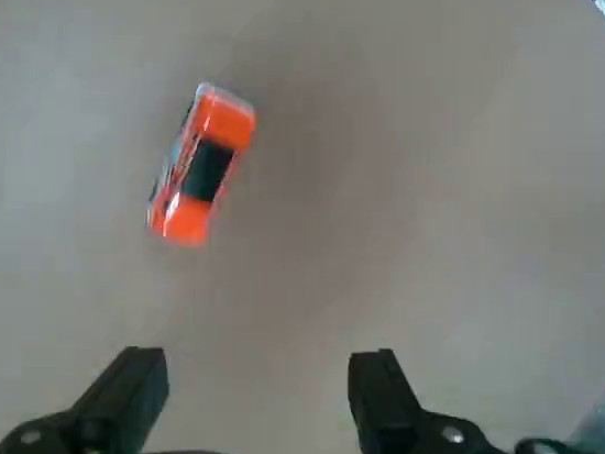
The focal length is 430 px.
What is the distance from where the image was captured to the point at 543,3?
417 mm

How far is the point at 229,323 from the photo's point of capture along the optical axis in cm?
41.4

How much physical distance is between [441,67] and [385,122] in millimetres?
75

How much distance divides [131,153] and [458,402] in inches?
19.37

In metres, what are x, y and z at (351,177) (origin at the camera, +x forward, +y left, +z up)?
(0.408, -0.046, 0.047)

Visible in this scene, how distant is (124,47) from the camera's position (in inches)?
12.41

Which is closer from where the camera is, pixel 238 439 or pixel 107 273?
pixel 107 273

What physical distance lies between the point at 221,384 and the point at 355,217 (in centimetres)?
21.8

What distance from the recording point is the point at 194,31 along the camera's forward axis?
32.7 centimetres

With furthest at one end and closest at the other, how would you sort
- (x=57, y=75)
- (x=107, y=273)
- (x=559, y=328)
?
(x=559, y=328), (x=107, y=273), (x=57, y=75)

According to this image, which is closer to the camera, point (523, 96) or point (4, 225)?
point (4, 225)

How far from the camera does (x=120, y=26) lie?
0.310 metres

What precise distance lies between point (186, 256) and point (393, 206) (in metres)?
0.208

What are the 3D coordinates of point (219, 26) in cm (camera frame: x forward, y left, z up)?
(33.1, 6.6, 15.8)

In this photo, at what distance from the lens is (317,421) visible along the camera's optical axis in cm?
48.7

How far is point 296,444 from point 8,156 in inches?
16.25

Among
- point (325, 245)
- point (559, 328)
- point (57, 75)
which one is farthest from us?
point (559, 328)

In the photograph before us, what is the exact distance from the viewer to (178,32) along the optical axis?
0.323 m

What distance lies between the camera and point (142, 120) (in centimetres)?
33.5

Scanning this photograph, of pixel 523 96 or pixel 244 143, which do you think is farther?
pixel 523 96

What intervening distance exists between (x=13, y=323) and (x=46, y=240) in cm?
8.1

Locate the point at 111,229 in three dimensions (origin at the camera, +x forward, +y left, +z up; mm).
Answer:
(353, 161, -2)

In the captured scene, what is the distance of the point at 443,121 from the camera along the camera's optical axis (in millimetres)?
421
